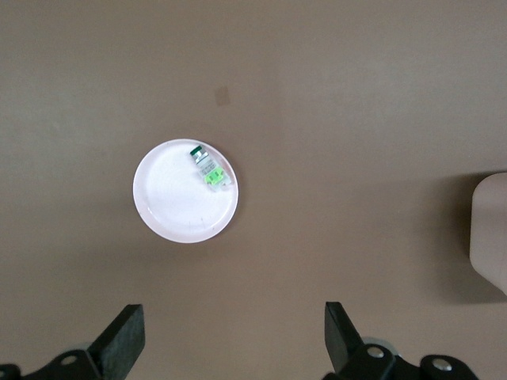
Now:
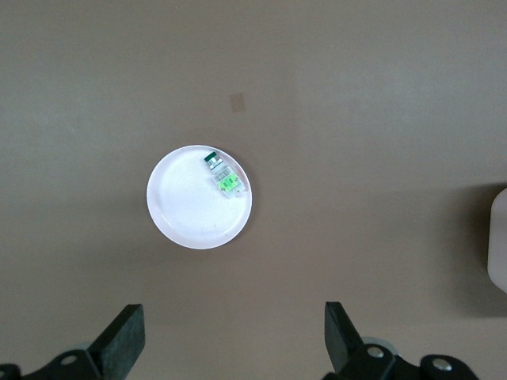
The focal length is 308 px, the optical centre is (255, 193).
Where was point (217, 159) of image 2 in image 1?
[202, 153]
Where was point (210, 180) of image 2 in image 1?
[196, 173]
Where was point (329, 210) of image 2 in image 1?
[314, 202]
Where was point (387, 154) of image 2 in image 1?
[371, 146]
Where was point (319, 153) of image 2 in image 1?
[304, 145]
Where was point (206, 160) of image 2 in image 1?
[191, 154]
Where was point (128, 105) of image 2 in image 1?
[113, 100]
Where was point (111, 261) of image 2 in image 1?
[99, 257]
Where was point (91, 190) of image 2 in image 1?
[77, 186]
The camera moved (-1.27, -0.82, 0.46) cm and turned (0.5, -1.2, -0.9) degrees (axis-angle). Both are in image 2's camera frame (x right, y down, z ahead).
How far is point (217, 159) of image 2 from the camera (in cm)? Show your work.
Match in image 1: (202, 153)
Lens distortion: small
Corrected for the turn = (202, 153) rotated by (-0.5, 1.2, 0.9) degrees = (209, 155)
Shift in x = 209 - 217 = -8 px, too small to triangulate
Estimated depth ≈ 51.8 cm
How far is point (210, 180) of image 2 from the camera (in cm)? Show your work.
Match in image 1: (196, 173)
Lens distortion: small
Corrected for the turn = (196, 173) rotated by (-0.5, 1.2, 0.9) degrees = (203, 175)
Shift in x = 203 - 210 = -7 px, too small to triangulate
Estimated depth ≈ 54.7 cm
